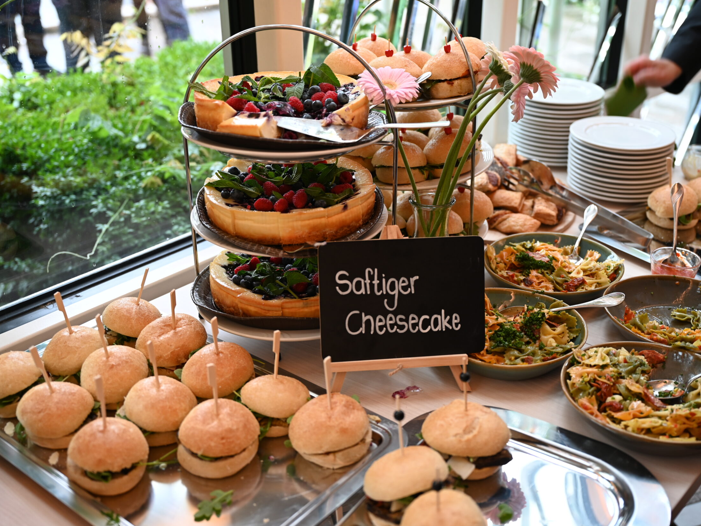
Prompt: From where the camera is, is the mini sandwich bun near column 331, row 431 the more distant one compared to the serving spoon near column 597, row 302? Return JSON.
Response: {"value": false}

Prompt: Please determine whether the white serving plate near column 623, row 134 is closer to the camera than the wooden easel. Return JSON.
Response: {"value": false}

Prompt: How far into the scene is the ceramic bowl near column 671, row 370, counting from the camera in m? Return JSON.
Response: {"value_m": 1.22}

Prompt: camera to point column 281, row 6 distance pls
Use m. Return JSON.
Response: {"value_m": 1.57}

